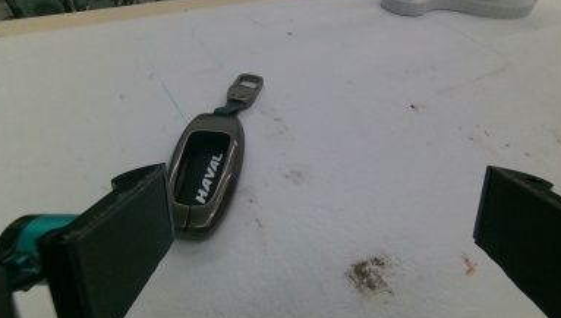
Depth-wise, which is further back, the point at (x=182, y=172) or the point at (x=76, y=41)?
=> the point at (x=76, y=41)
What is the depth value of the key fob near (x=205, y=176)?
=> 179mm
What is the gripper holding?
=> Nothing, it's empty.
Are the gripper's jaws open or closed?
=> The gripper's jaws are open, with a wide gap between them.
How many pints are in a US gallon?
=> There are 8 pints in a US gallon.
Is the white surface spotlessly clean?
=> No, it has dirt and marks on it.
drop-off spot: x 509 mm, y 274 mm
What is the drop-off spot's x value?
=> 509 mm
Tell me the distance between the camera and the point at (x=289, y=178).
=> 192mm
